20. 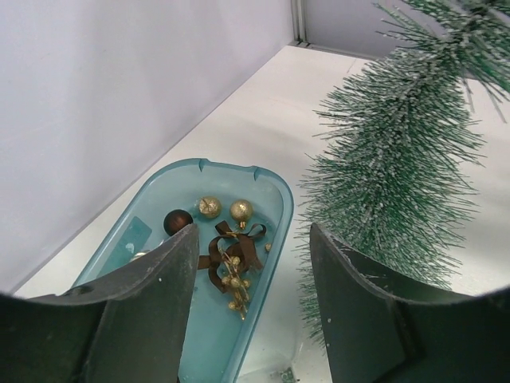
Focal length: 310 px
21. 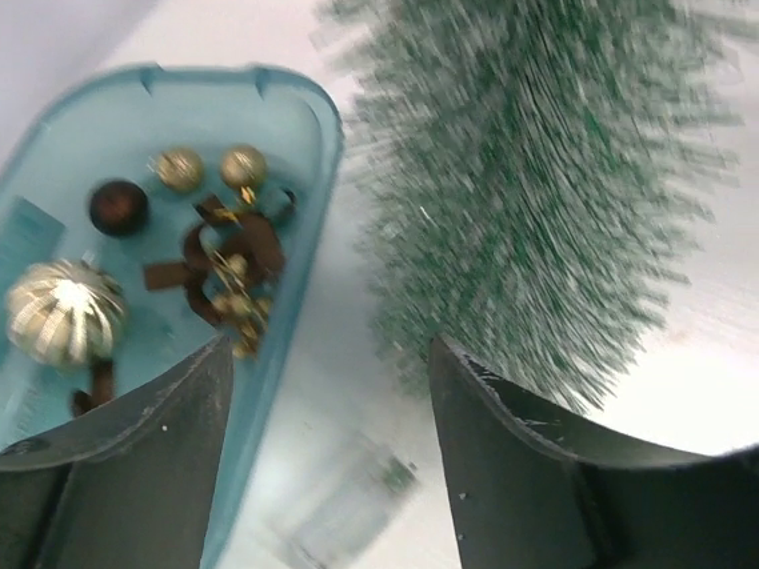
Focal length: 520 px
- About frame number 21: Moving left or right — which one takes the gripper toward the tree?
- right
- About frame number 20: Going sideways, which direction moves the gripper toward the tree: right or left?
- right
